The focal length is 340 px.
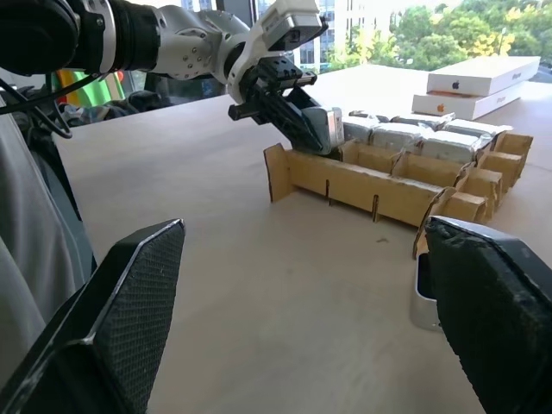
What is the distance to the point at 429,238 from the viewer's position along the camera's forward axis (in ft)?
0.310

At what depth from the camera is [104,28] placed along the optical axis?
0.888ft

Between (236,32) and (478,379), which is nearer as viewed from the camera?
(478,379)

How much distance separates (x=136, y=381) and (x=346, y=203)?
0.789 ft

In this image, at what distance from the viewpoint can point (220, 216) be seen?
11.72 inches

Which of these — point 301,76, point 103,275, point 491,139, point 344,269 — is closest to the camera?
point 103,275

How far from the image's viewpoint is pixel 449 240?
8.4 cm

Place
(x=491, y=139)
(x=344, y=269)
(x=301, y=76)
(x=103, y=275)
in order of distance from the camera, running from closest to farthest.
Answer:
(x=103, y=275) → (x=344, y=269) → (x=491, y=139) → (x=301, y=76)

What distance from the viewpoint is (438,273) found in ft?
0.290

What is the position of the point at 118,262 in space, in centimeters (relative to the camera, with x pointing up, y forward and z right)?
(-1.2, 7.0, -3.1)

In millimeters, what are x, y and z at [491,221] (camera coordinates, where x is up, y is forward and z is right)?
(-12, 258, 167)

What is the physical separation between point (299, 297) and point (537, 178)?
0.867 feet

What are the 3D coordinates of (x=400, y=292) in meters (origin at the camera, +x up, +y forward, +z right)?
(-0.052, 0.203, 0.077)

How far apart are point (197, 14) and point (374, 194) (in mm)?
248

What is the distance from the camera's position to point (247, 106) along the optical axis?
324 millimetres

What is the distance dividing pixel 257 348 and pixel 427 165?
0.199 m

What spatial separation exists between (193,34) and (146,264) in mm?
308

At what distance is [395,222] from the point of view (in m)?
0.268

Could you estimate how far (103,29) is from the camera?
0.270m

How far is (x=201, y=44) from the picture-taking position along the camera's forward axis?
12.98 inches

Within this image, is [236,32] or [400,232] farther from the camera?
[236,32]

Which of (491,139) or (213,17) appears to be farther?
(213,17)

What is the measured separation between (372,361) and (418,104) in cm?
44.6
